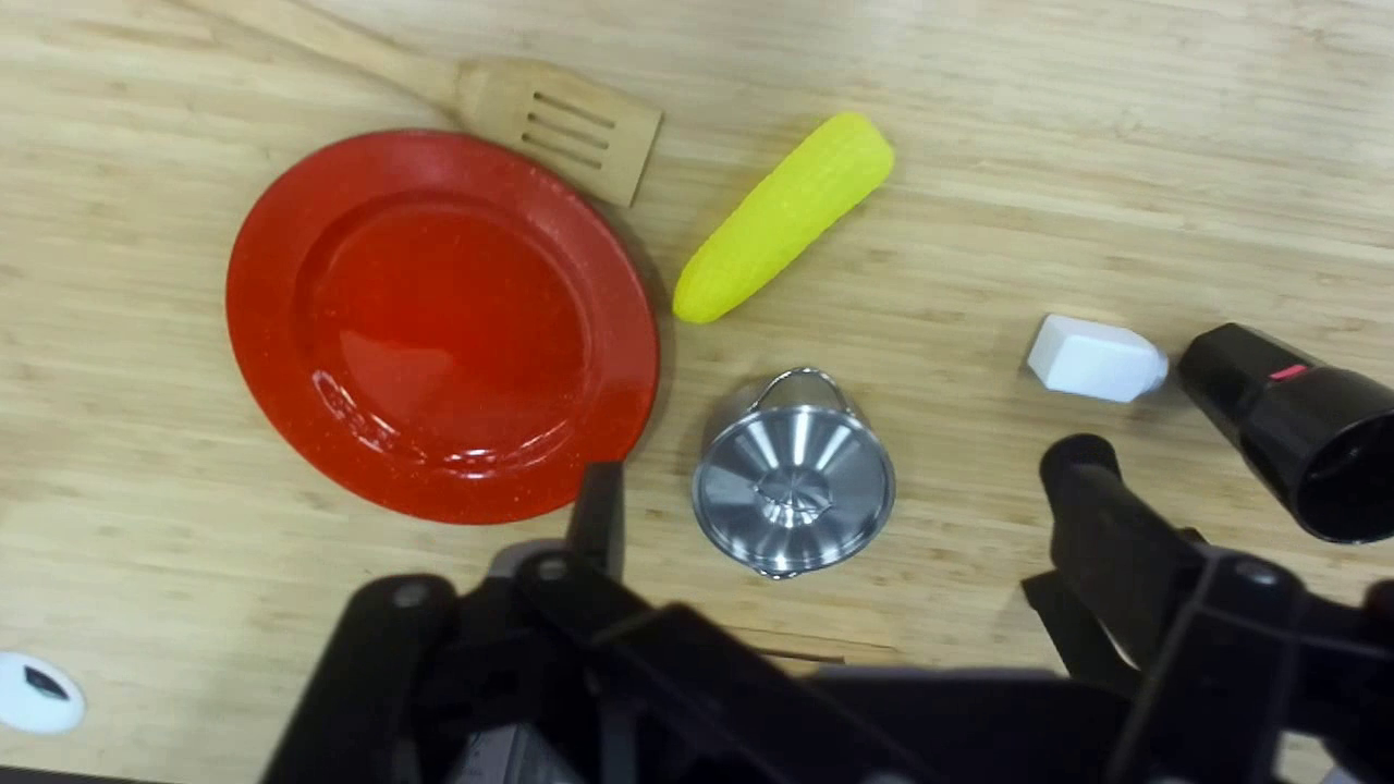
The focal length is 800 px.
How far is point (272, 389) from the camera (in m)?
0.502
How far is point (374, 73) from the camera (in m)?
0.429
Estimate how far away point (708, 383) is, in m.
0.516
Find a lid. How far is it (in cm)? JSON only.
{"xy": [794, 490], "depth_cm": 47.6}
